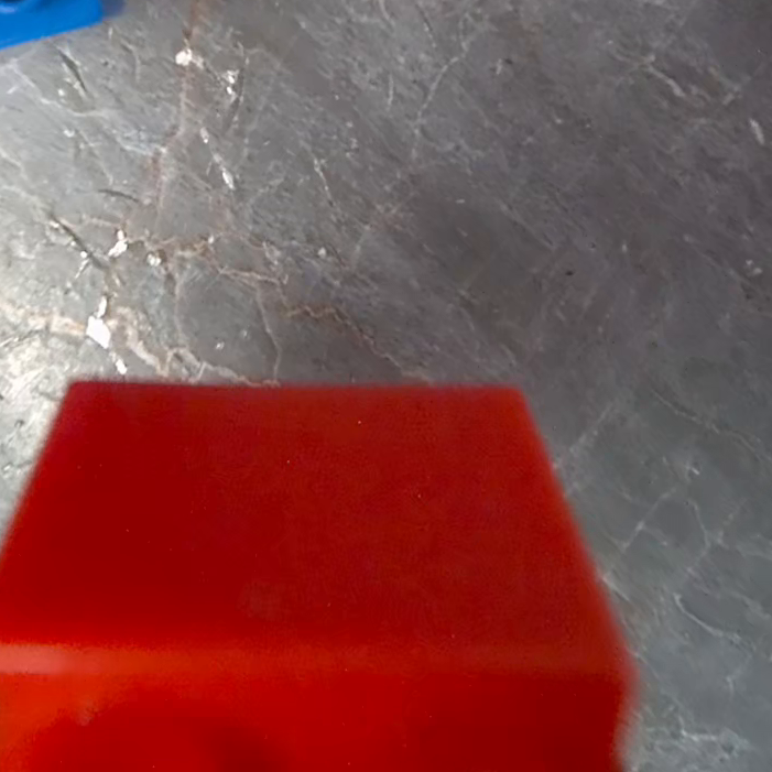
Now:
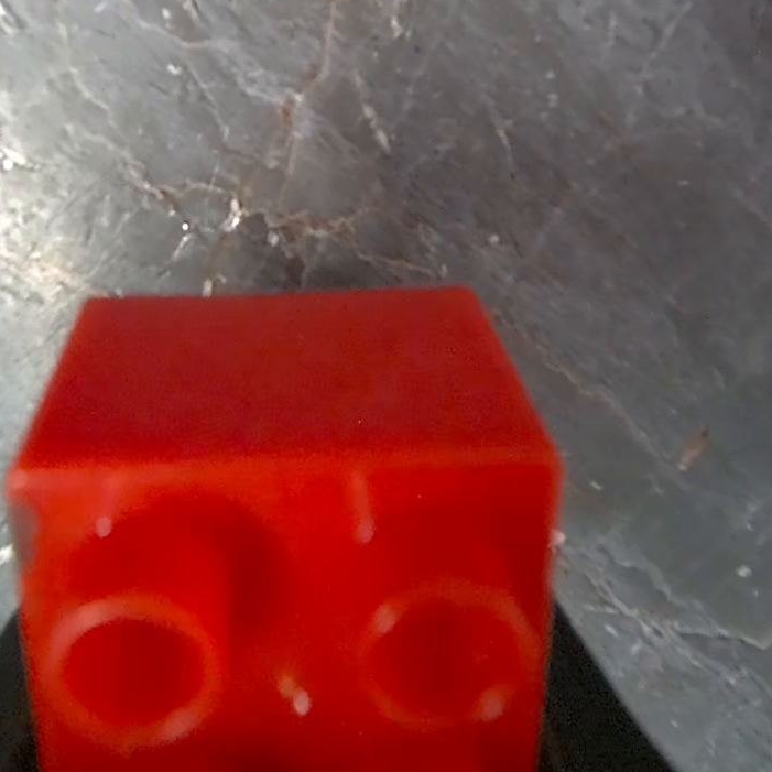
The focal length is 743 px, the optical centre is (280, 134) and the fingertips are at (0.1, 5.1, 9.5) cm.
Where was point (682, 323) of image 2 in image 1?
[475, 312]
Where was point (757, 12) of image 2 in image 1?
[496, 71]
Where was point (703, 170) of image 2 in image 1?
[474, 190]
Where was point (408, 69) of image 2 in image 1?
[243, 125]
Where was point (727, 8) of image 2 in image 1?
[473, 69]
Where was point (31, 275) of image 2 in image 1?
out of view
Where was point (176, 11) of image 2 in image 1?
[68, 90]
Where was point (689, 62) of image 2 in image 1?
[452, 109]
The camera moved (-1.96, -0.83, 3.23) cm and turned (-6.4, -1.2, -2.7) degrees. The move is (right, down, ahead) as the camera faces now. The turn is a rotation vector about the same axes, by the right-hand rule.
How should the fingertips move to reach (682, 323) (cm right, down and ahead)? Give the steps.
In image 1: (475, 312)
Lens distortion: small
With the camera's turn undone = (475, 312) rotated by (6.4, 1.2, 2.7) degrees = (481, 236)
Shift in x = 481 - 682 = -201 px
Pixels from centre = 481 - 280 = 201 px
Depth = (focal length · move right - pixels from centre · move ahead) / shift = (743 · (-1.96) - 201 · 3.23) / (-201) = (-1456.28 - 649.23) / (-201) = -2105.51 / (-201) = 10.5 cm
Right of the camera ≈ 5.7 cm
Down from the camera ≈ 2.5 cm
Offset = (right, down, depth) - fingertips = (5.7, 2.5, 10.5) - (0.1, 5.1, 9.5) = (5.6, -2.6, 1.0) cm
If I closed now, would that point be between the fingertips? no
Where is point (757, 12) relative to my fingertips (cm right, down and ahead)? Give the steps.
In image 1: (496, 71)
Lens distortion: small
With the camera's turn undone = (496, 71) rotated by (6.4, 1.2, 2.7) degrees = (521, -3)
Shift in x = 521 - 757 = -236 px
Pixels from centre = 521 - 280 = 241 px
Depth = (focal length · move right - pixels from centre · move ahead) / shift = (743 · (-1.96) - 241 · 3.23) / (-236) = (-1456.28 - 778.43) / (-236) = -2234.71 / (-236) = 9.5 cm
Right of the camera ≈ 6.1 cm
Down from the camera ≈ -1.4 cm
Offset = (right, down, depth) - fingertips = (6.1, -1.4, 9.5) - (0.1, 5.1, 9.5) = (6.0, -6.5, 0.0) cm
If I closed now, would that point be between the fingertips? no
